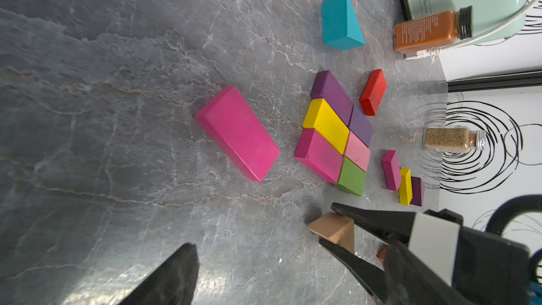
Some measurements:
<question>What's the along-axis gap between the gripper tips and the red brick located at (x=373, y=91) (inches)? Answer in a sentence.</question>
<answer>Only counting the approach direction, the red brick located at (x=373, y=91) is forward of the fingertip plane by 8.7 inches.</answer>
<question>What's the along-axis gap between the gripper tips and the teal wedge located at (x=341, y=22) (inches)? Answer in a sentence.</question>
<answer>Only counting the approach direction, the teal wedge located at (x=341, y=22) is forward of the fingertip plane by 6.8 inches.</answer>
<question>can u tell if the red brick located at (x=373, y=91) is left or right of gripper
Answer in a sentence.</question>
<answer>To center on the red brick located at (x=373, y=91), the arm must translate right.</answer>
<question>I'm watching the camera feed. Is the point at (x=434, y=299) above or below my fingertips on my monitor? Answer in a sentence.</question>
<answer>The point at (x=434, y=299) appears below the fingertips in the image.</answer>
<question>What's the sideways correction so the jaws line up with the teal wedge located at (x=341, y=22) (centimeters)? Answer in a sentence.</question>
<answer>Lining my fingers up with the teal wedge located at (x=341, y=22) takes a sideways move of 5.2 centimeters to the right.</answer>
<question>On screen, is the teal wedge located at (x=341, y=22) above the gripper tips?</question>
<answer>Yes.</answer>
